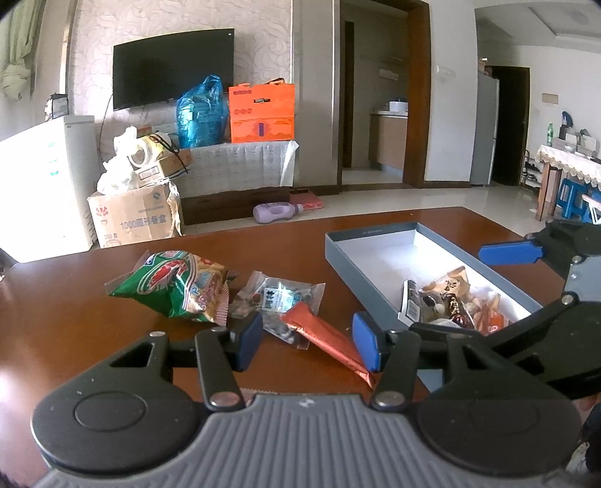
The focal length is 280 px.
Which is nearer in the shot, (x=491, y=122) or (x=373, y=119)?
(x=491, y=122)

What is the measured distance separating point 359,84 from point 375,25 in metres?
0.99

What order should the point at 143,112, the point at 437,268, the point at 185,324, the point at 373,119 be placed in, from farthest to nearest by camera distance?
the point at 373,119 > the point at 143,112 > the point at 437,268 > the point at 185,324

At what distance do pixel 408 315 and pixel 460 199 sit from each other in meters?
2.79

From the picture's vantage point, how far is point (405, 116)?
110.26 inches

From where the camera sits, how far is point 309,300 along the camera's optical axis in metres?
0.31

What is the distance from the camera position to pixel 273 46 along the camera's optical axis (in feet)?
5.60

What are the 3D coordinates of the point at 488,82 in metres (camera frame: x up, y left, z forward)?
(2.106, -2.221, 2.390)

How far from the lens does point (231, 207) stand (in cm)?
179.9

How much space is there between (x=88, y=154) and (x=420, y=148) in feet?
9.62

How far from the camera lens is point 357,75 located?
10.124ft

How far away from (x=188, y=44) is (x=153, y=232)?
4.515ft

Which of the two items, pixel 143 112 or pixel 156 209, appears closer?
pixel 156 209

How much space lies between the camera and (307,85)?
1.92 m

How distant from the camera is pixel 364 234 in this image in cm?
43.1

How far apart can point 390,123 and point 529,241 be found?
3.44m

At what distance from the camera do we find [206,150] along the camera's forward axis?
1561mm

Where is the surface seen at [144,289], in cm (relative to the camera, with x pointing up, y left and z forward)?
(-3.8, 17.1, 25.8)

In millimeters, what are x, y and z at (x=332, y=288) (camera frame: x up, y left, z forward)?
(-45, -35, 368)

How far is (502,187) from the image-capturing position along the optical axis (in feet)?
11.15

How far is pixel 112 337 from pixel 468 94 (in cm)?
354.0

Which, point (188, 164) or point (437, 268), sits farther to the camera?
point (188, 164)

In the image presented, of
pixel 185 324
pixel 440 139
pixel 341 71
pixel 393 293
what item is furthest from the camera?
pixel 440 139
